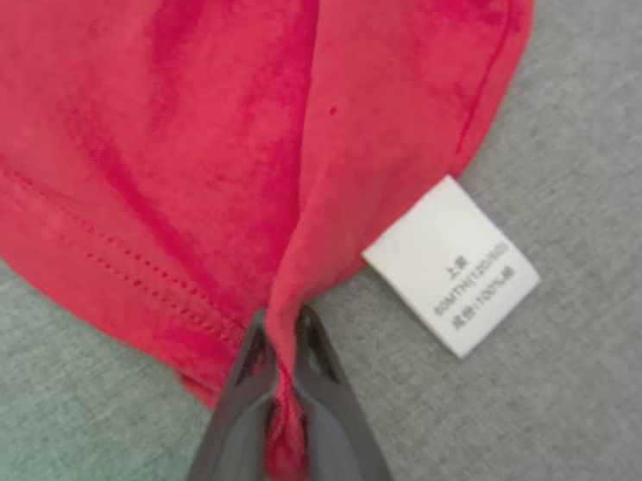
Estimate, in the real 3D scene, the distance from the white label seen at (451, 265) to point (53, 390). Give it in centimetres. A rough figure will do.
8
Straight-line distance, point (309, 174) to point (497, 209) in centimetres? A rough figure will do.
4
How far off is point (467, 203) from point (553, 264) in centimetres? A rough figure will do.
2
Quick one: depth of the white label seen at (451, 265) in centimetres? A rough figure will do.
9
the depth at point (467, 203) in centimetres? A rough figure will do.
10
